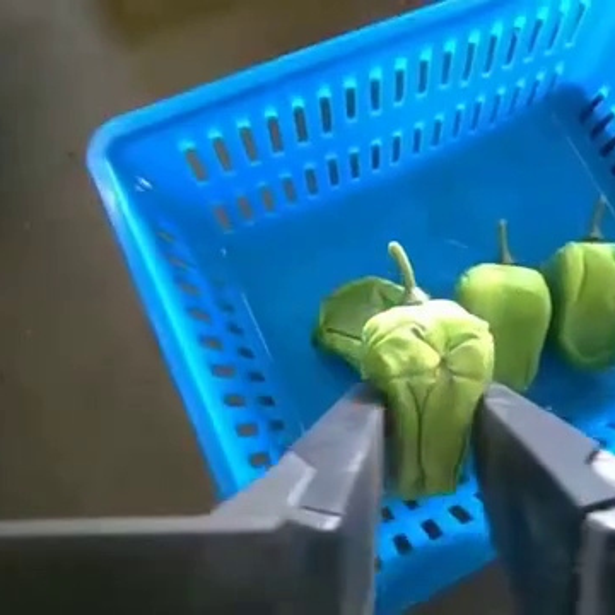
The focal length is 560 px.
Measured in the wrist cam image, the green toy pepper at column 424, row 369's vertical distance from the end effector's aim line is 11 millimetres up.
I can touch the blue plastic basket at column 238, row 188 with my fingertips by moving 51 millimetres left, 33 millimetres up and 57 millimetres forward.
